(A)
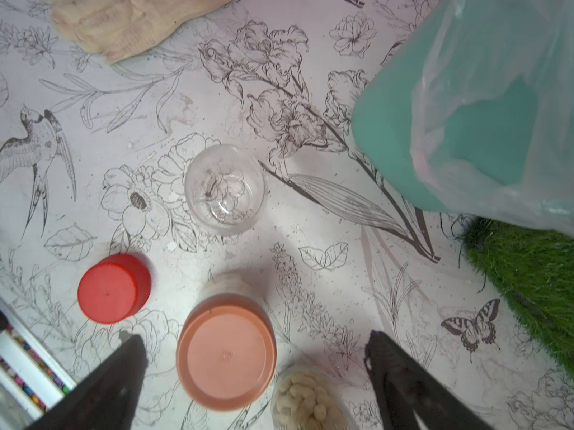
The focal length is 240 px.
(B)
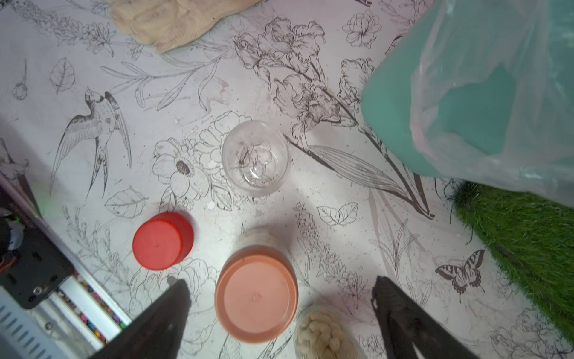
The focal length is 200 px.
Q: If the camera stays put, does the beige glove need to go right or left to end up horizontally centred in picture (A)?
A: Right
